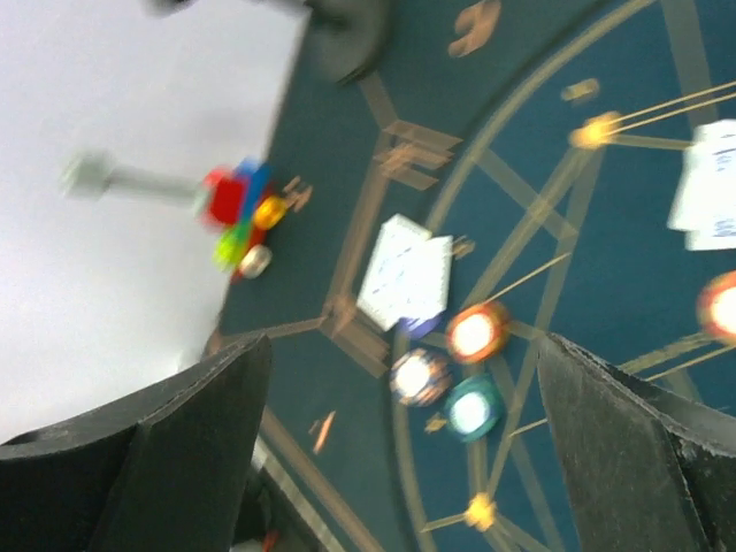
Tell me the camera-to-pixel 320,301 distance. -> The camera is 0.555m from pixel 320,301.
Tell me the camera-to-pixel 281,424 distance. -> The camera is 0.592m from pixel 281,424.
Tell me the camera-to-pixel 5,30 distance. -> The camera is 0.511m from pixel 5,30.
